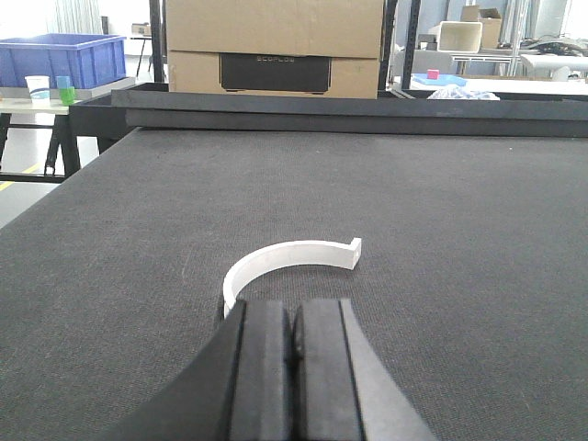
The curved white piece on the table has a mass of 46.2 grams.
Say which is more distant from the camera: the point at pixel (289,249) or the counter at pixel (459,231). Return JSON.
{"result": "counter"}

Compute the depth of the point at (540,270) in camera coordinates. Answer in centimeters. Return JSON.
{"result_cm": 46.0}

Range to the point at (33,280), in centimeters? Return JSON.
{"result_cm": 41.8}

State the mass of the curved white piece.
46.2 grams

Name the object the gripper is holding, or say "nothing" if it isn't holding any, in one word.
Nothing

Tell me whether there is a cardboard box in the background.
Yes, there is.

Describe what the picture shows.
A dark gripper points toward a curved white strip on a dark gray tabletop, with cardboard boxes, a blue bin and other items in the background.

